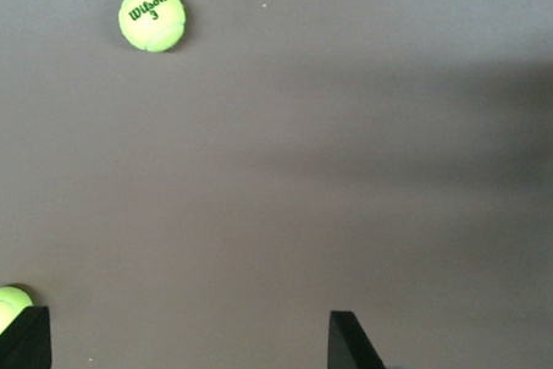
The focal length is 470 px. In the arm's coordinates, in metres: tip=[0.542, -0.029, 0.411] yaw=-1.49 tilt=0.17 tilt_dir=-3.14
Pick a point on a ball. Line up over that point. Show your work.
Ball: at (151, 17)
Going straight down, the gripper lands at: (215, 122)
Offset right in the picture ≈ -0.060 m
Offset up in the picture ≈ 0.120 m
Picture right, in the arm's axes = (cos(yaw), sin(yaw)) = (cos(-1.49), sin(-1.49)) = (0.081, -0.997)
Picture up, in the arm's axes = (-sin(yaw), cos(yaw)) = (0.997, 0.081)
Move = offset right × picture right + offset up × picture up = -0.060 × (0.081, -0.997) + 0.120 × (0.997, 0.081) = (0.115, 0.070) m
Target = tip + move = (0.542, -0.029) + (0.115, 0.070) = (0.657, 0.041) m
Length of the move = √(0.115² + 0.070²) = 0.135 m
Lined up before the move (within 0.02 m)? 0.135 ≥ 0.02, so no
